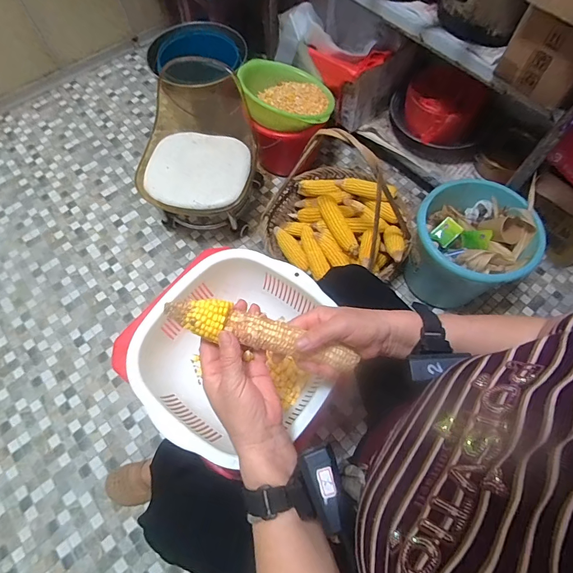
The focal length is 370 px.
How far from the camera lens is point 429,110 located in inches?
40.85

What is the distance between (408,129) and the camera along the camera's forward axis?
1.100 metres

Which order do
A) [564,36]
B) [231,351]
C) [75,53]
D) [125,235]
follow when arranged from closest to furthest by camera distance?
[231,351] < [564,36] < [125,235] < [75,53]

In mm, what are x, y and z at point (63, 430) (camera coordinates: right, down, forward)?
(-589, 381, 968)

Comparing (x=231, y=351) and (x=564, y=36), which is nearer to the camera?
(x=231, y=351)

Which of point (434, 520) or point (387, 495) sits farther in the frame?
point (387, 495)

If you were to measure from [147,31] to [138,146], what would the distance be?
543mm

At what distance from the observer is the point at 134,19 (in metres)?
1.459

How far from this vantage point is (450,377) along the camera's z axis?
34.8 centimetres

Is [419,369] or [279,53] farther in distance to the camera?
[279,53]

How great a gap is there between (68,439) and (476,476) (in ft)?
3.380

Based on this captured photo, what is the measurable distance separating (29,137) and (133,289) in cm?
78.3

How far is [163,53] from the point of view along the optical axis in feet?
3.638

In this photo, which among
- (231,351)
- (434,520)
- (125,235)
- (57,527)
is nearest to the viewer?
(434,520)

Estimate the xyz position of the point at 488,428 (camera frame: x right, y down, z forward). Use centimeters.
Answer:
(15.3, 10.8, 27.8)

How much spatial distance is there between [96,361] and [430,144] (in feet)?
3.842

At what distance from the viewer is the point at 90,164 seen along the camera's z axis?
1.317 meters

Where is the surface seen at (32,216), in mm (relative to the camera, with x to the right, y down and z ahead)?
(-856, -235, 1235)

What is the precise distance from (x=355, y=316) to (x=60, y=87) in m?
1.642

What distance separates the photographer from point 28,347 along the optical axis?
1.064 meters

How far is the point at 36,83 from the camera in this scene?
1430 millimetres

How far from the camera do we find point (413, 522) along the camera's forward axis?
26.5 centimetres

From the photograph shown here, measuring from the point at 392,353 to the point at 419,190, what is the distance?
954 millimetres
